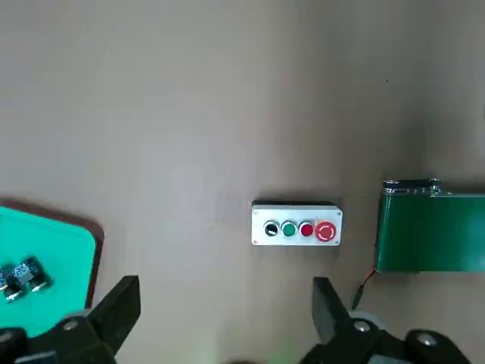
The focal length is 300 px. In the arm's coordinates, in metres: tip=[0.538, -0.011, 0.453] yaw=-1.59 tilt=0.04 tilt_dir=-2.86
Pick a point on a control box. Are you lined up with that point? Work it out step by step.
Control box: pixel (295, 224)
Going straight down, the gripper lands at: (240, 173)
Gap right in the picture ≈ 0.105 m
Gap up in the picture ≈ -0.089 m
Picture right, in the arm's axes = (cos(yaw), sin(yaw)) = (cos(-1.59), sin(-1.59)) = (-0.019, -1.000)
Picture up, in the arm's axes = (-sin(yaw), cos(yaw)) = (1.000, -0.019)
Move = gap right · picture right + gap up · picture up = 0.105 · (-0.019, -1.000) + (-0.089) · (1.000, -0.019) = (-0.091, -0.103) m
Goal = tip + move = (0.538, -0.011) + (-0.091, -0.103) = (0.447, -0.114) m
Length of the move = √((-0.091)² + (-0.103)²) = 0.137 m
Lined up (within 0.02 m)? 0.137 ≥ 0.02, so no
